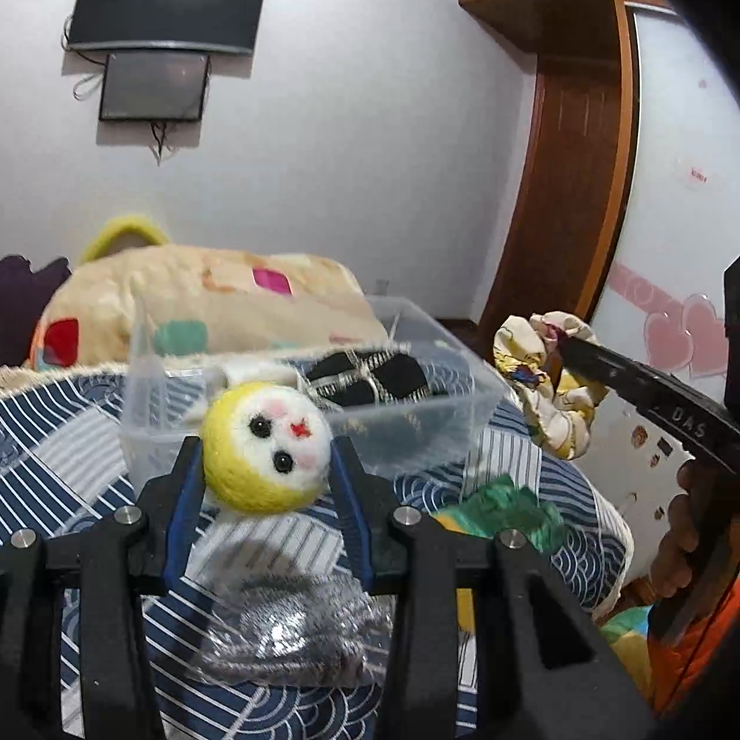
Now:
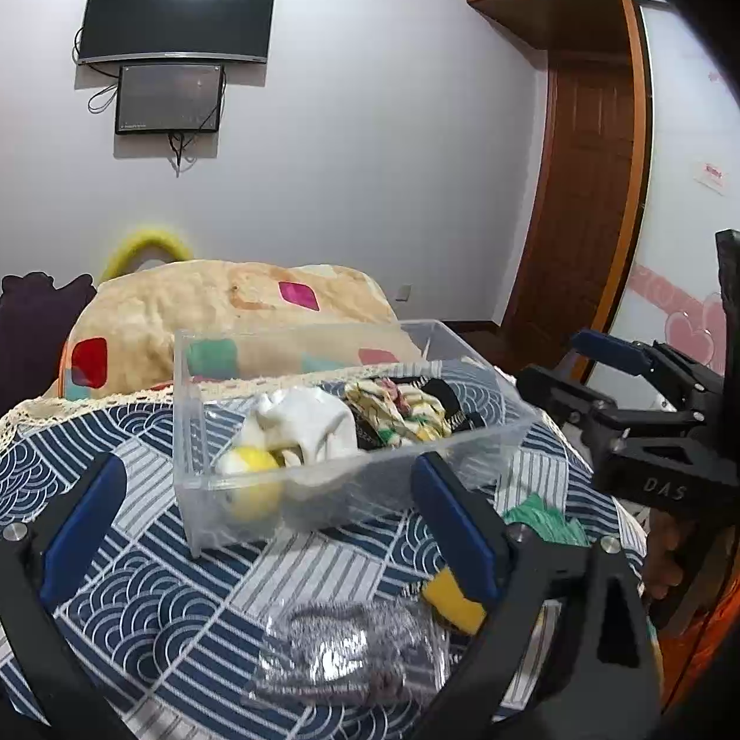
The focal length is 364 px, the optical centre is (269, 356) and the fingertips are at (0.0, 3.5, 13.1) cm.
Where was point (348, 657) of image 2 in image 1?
[301, 632]
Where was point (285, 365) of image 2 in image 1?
[252, 344]
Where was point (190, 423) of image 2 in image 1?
[149, 391]
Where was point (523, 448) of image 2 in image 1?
[493, 427]
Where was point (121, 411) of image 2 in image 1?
[85, 382]
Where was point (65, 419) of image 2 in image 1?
[29, 388]
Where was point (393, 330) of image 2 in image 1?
[364, 316]
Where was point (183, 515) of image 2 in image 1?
[131, 476]
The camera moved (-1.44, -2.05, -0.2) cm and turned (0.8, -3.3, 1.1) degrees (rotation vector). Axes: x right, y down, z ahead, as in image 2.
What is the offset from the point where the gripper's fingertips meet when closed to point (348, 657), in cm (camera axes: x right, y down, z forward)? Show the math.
Same point in image 1: (301, 632)
Lens distortion: too large to triangulate
Estimated depth ≈ 12.3 cm
Right of the camera ≈ 3.7 cm
Down from the camera ≈ 14.1 cm
Offset = (right, down, depth) − fingertips = (3.7, 14.1, 12.3) − (0.0, 3.5, 13.1) = (3.7, 10.6, -0.8) cm
Between the fingers? no
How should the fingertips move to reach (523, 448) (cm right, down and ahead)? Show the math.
Same point in image 1: (493, 427)
Lens distortion: too large to triangulate
Estimated depth ≈ 25.9 cm
Right of the camera ≈ 22.7 cm
Down from the camera ≈ 8.3 cm
Offset = (right, down, depth) − fingertips = (22.7, 8.3, 25.9) − (0.0, 3.5, 13.1) = (22.7, 4.8, 12.8) cm
Between the fingers? no
